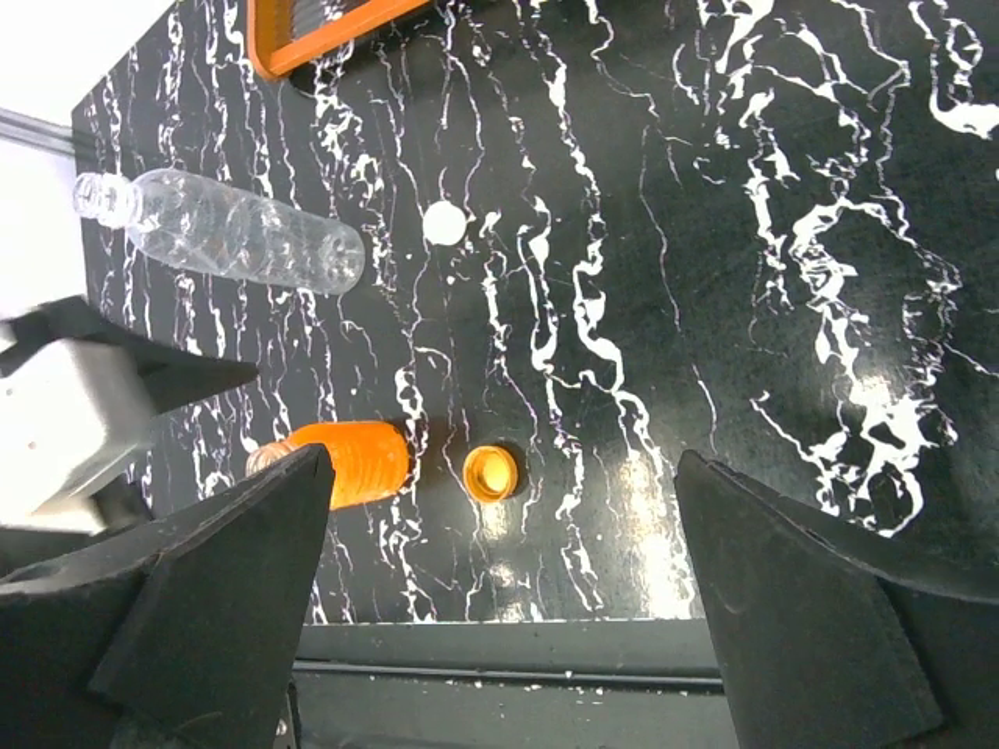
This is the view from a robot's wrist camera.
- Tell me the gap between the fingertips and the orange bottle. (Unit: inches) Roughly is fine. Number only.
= 13
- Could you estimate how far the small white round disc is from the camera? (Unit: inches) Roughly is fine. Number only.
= 18
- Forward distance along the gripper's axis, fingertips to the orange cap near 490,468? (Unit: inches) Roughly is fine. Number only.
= 6
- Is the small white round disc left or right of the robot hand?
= left
